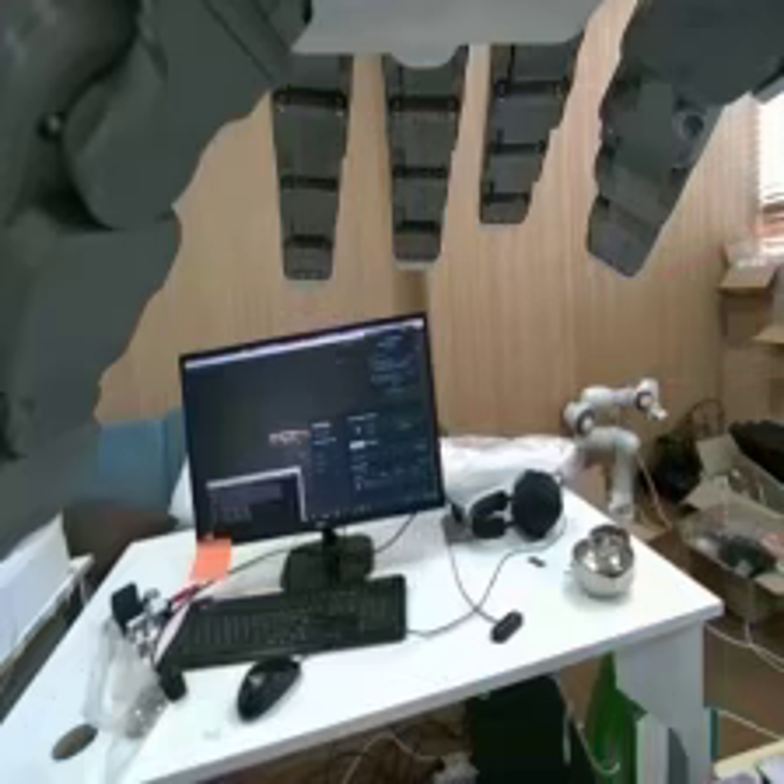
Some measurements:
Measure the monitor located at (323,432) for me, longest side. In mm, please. approx. 527 mm
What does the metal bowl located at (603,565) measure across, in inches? approx. 4 in
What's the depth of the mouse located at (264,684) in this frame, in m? approx. 0.71 m
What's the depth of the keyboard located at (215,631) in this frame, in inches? approx. 35 in
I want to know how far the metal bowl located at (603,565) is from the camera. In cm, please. approx. 85 cm
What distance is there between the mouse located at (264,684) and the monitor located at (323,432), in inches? approx. 16 in
